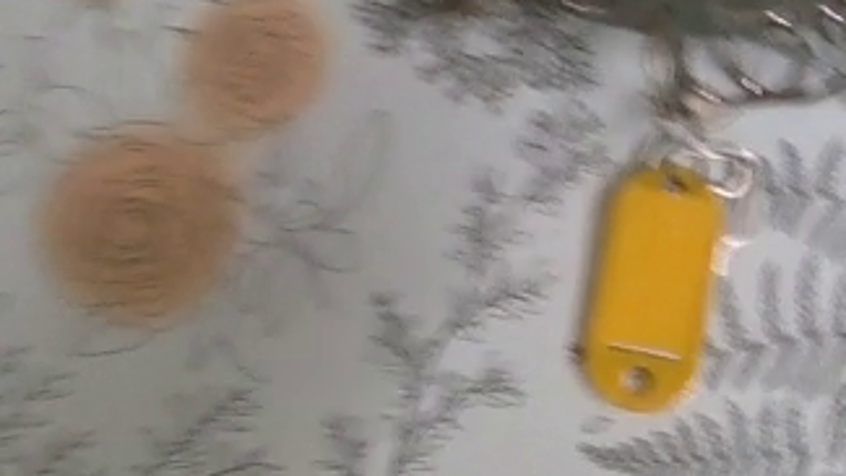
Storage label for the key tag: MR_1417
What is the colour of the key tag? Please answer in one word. Yellow
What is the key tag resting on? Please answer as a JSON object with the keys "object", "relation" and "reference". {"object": "key tag", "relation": "on", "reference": "surface with a plant pattern"}
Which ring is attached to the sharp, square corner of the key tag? The key tag does not have sharp, square corners; its ends are rounded.
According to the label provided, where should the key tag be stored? At MR_1417
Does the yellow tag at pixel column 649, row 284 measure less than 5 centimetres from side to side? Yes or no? Yes
